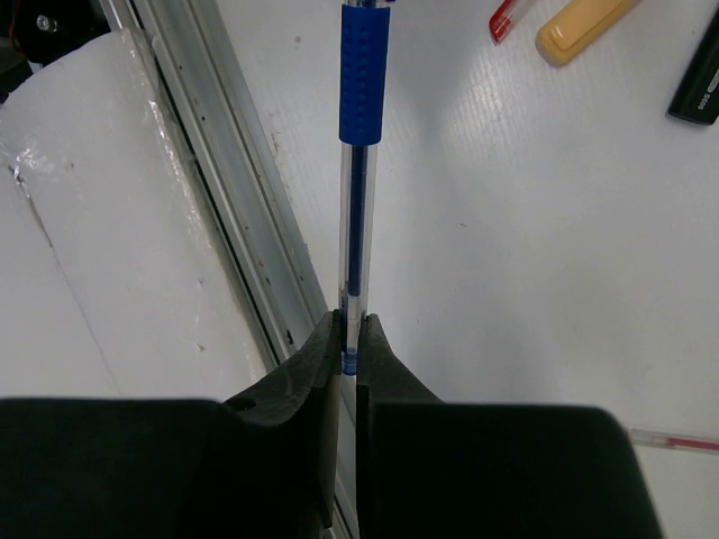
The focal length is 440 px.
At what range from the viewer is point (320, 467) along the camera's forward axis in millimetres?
72

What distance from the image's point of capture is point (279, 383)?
87 mm

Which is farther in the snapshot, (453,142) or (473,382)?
(473,382)

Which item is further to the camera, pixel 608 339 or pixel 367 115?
pixel 608 339

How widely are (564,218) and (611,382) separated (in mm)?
115

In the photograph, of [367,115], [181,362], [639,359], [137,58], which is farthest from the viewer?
[181,362]

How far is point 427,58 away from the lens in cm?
27.1

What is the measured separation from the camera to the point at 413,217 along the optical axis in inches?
11.61

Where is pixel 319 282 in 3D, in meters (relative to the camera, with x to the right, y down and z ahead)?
(-0.036, 0.012, 0.321)

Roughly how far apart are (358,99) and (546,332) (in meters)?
0.242

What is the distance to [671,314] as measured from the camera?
272 millimetres

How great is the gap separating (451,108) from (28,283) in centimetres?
38.2

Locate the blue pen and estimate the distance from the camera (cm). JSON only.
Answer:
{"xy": [363, 67], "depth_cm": 9.5}

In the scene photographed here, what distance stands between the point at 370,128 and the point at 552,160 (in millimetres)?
203

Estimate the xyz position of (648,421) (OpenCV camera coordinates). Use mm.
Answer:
(186, 103, 290)

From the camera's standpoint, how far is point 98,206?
0.342m

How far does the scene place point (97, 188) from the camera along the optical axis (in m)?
0.338

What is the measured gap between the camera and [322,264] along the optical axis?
1.041 feet
